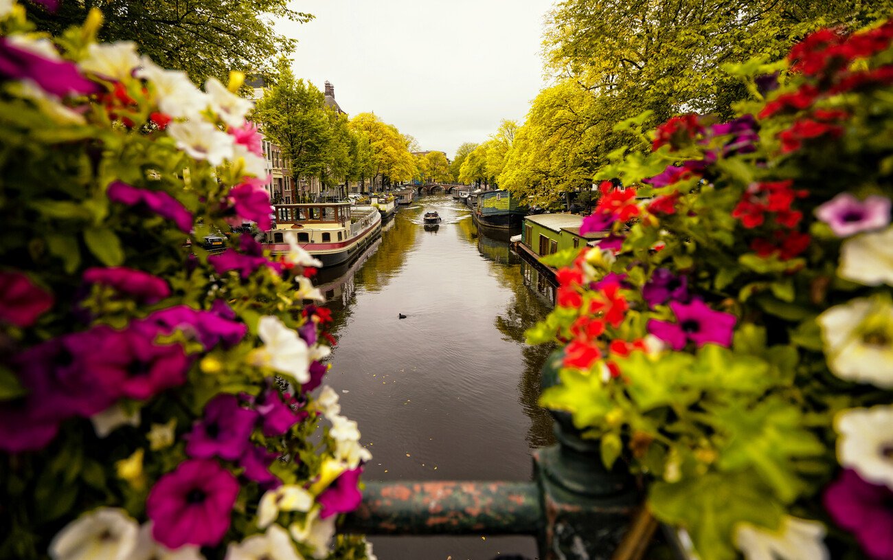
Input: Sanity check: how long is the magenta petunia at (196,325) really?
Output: About 79mm
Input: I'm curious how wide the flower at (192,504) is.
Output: About 71mm
